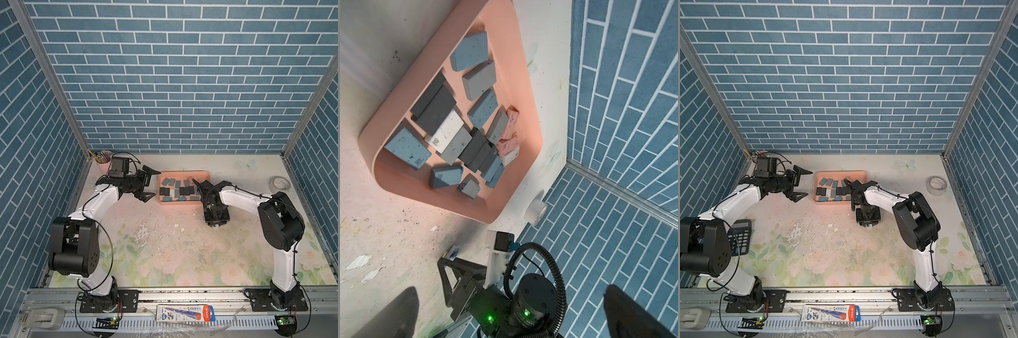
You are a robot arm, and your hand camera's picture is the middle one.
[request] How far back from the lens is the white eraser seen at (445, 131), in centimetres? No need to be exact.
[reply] 22
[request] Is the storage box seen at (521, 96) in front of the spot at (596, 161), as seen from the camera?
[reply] yes
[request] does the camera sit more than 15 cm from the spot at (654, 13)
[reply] yes
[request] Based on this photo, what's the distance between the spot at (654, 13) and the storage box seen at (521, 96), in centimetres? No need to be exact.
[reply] 23
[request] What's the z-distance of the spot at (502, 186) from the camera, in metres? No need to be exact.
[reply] 0.39
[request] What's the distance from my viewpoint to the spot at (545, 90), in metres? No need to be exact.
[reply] 0.38
